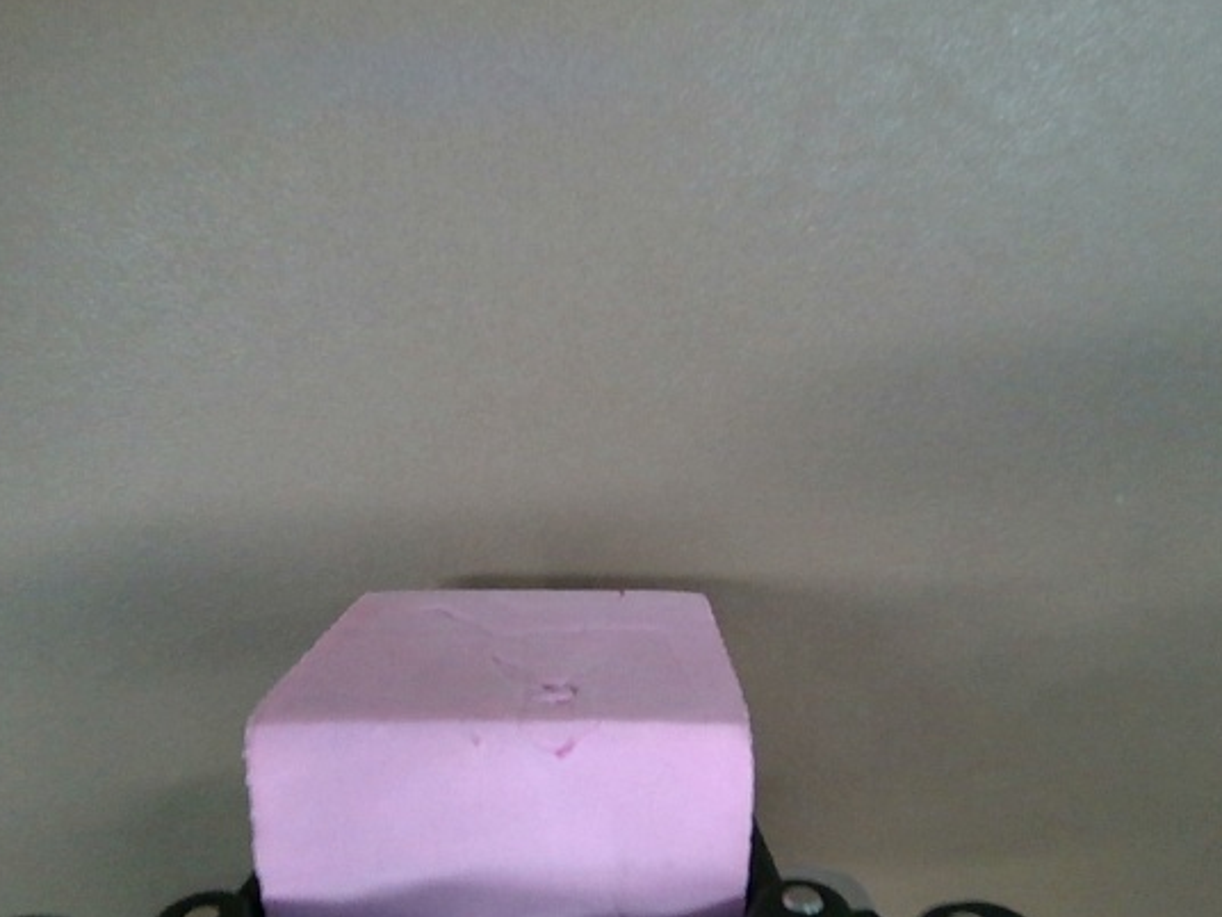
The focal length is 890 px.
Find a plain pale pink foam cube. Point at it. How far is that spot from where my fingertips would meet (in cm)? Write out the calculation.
Where the fingertips would meet: pixel (530, 808), depth ≈ 16.4 cm
Plain pale pink foam cube: pixel (500, 778), depth ≈ 10.8 cm
Ahead = object depth − fingertip depth = 10.8 − 16.4 = -5.6 cm
Right of the fingertips ≈ 0.0 cm
Down from the fingertips ≈ -2.4 cm
Straight-line distance = √(ahead² + right² + down²) = √((-5.6)² + 0.0² + (-2.4)²) = 6.1 cm
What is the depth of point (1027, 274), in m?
0.167
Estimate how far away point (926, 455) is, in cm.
17.4
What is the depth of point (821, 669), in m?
0.183
